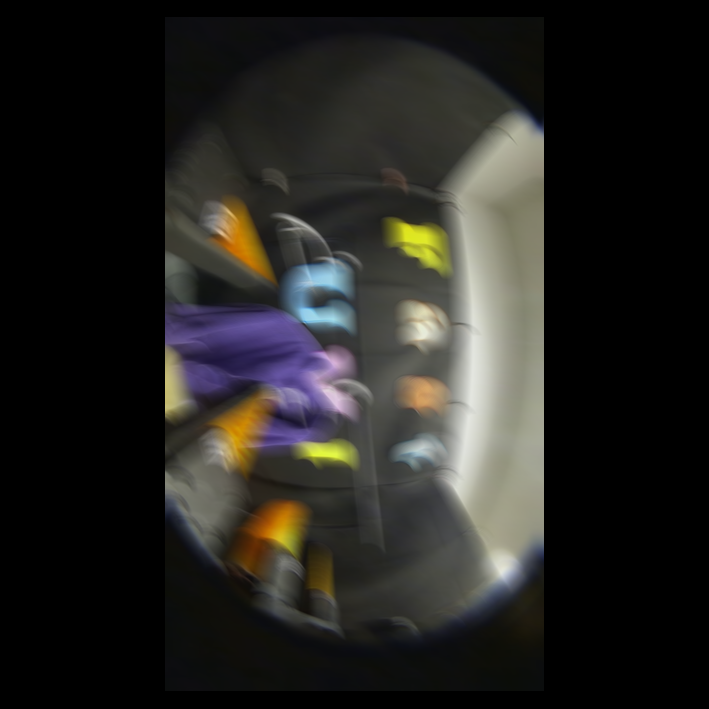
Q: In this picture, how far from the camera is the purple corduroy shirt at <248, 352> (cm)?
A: 39.8
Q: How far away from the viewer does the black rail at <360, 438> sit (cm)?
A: 44.4
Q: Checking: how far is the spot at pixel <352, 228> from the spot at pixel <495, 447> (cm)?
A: 254.0
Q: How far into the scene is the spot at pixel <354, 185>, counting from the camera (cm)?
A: 81.6
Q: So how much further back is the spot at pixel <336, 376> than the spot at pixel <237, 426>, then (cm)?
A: 87.4
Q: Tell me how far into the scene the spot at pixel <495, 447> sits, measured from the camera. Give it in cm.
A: 152.8
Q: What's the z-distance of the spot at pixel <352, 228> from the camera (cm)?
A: 89.9
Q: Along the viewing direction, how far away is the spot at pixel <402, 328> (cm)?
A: 101.3
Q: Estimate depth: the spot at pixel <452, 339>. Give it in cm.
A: 107.5
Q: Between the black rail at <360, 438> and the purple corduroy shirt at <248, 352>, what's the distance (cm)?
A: 34.8
